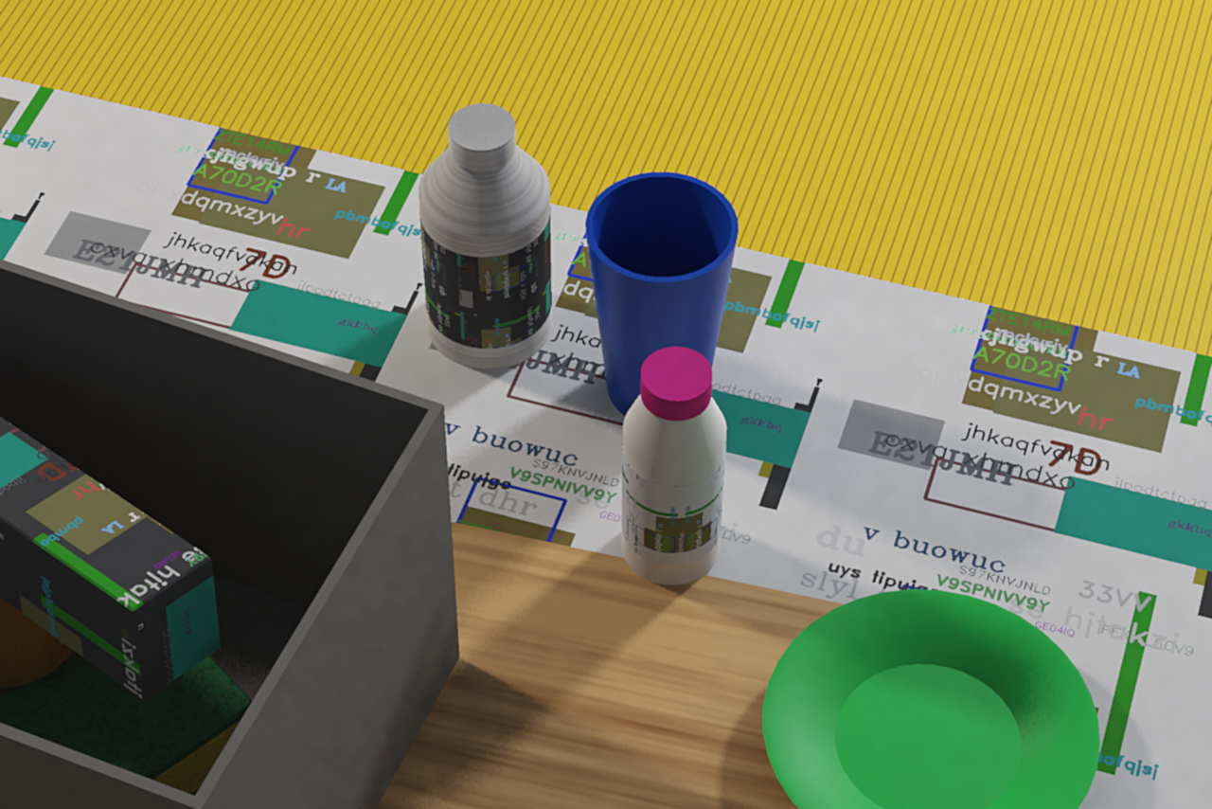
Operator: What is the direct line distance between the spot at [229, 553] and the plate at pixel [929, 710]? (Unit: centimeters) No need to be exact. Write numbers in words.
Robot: thirty-one centimetres
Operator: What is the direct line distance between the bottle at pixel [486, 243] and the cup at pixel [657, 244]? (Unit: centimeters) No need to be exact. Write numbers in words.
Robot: eight centimetres
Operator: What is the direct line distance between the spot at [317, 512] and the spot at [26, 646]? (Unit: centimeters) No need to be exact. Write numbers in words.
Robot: thirteen centimetres
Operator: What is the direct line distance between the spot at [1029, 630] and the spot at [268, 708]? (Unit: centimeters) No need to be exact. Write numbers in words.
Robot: thirty-seven centimetres
